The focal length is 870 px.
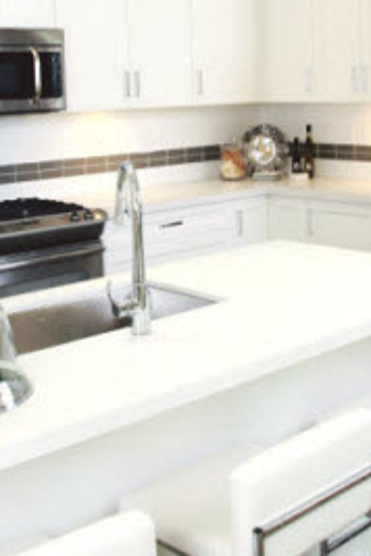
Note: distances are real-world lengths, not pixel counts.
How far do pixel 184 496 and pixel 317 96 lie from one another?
3.42m

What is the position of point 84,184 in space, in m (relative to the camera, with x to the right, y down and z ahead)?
(-0.57, -0.53, 4.89)

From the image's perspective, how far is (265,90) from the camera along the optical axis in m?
5.26

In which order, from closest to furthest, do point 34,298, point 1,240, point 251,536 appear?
1. point 251,536
2. point 34,298
3. point 1,240

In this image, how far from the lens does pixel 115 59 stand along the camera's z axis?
4.53 meters

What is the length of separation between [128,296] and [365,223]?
251cm

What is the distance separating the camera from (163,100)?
15.8 feet

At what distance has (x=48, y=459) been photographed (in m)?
1.95

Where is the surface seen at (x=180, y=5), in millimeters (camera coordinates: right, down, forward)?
(-32, -1543, 4778)

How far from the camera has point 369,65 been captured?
4.62 metres

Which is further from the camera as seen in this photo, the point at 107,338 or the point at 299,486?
the point at 107,338

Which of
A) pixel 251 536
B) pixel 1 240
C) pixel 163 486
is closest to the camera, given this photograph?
pixel 251 536

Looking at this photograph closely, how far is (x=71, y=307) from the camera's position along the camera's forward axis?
101 inches

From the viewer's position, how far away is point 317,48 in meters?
4.90

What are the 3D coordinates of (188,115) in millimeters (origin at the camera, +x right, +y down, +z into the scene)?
(19, -1016, 5368)

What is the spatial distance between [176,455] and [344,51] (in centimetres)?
318

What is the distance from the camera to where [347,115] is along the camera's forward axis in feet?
17.1

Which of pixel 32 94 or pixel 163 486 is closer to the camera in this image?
pixel 163 486

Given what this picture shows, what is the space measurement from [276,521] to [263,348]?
1.40ft

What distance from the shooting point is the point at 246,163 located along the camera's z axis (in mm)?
5331

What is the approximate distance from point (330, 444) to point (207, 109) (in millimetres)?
3933

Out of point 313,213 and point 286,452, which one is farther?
point 313,213

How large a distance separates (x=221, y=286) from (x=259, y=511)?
1011 mm
